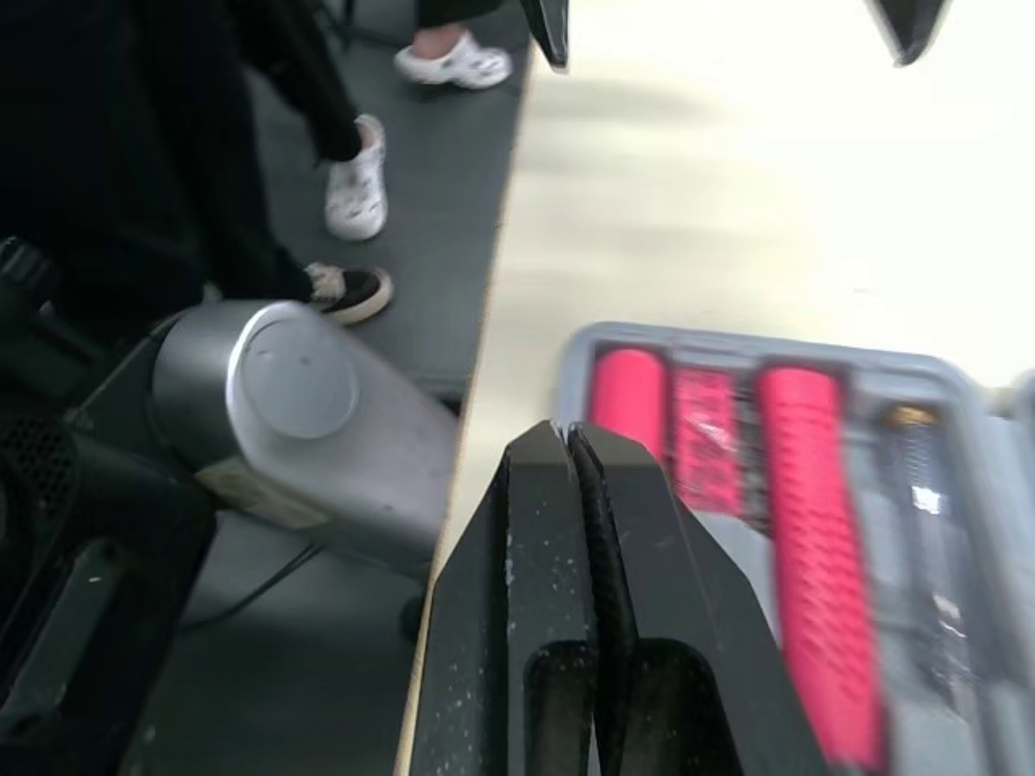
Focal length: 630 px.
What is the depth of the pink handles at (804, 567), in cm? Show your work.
Real size ~ 2.2 cm
Edge pixels: (774, 572), (862, 560)
Apparent size = sqrt((862 - 774)**2 + (572 - 560)**2) = 89 px
Distance = focal length * real size / apparent size = 630 * 2.2 / 89 = 15.6 cm
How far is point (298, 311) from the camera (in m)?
0.281
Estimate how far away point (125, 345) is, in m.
0.270
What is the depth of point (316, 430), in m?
0.274
